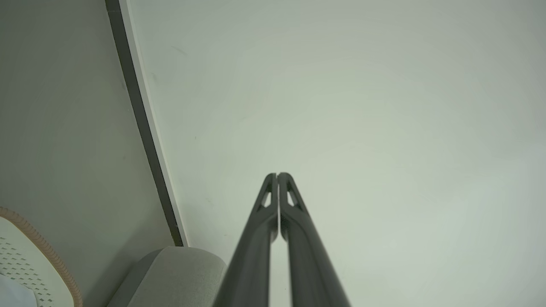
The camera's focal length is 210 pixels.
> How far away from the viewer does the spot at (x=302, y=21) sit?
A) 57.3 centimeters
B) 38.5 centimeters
A)
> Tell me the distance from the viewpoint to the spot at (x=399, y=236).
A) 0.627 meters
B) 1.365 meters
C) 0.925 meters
C)
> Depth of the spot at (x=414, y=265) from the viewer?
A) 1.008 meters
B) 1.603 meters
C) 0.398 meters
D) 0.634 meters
A)
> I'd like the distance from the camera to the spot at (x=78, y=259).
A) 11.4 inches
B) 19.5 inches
B)
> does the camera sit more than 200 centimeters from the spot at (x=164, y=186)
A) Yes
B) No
B)
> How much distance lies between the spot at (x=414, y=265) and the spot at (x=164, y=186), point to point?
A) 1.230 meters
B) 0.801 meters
A)
